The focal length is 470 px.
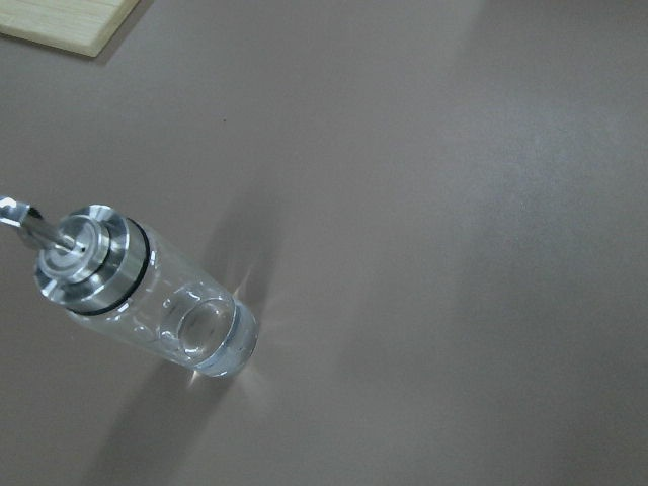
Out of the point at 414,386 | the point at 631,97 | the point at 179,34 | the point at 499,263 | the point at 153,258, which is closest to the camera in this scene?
the point at 153,258

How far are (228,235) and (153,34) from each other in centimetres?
28.5

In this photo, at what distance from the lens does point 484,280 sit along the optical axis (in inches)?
13.57

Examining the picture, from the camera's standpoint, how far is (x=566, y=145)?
1.225 ft

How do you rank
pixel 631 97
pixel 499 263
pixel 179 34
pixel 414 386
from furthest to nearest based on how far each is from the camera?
pixel 179 34, pixel 631 97, pixel 499 263, pixel 414 386

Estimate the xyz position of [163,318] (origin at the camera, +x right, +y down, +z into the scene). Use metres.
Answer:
(-0.087, 0.041, 0.253)

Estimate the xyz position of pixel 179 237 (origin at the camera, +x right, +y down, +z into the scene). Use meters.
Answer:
(-0.129, -0.004, 0.414)

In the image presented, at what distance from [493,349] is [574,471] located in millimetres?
85

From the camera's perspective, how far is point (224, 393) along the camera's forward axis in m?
0.35

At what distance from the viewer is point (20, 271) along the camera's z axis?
43.6cm

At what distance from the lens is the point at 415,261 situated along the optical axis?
1.184 ft

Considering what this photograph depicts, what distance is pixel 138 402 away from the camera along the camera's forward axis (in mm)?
361

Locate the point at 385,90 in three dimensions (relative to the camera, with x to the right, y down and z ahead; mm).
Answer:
(55, -139, 432)

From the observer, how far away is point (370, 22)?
0.47 m

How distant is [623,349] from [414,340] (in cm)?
13.5

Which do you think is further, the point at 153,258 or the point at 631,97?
the point at 631,97

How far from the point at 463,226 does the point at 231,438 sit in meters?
0.23

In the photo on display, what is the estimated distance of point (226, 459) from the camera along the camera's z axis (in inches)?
13.05

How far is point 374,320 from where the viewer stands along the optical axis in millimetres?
349

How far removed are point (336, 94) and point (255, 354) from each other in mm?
249

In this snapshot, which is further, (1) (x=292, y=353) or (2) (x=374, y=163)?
(2) (x=374, y=163)

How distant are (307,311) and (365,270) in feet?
0.18

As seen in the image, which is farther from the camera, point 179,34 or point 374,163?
point 179,34
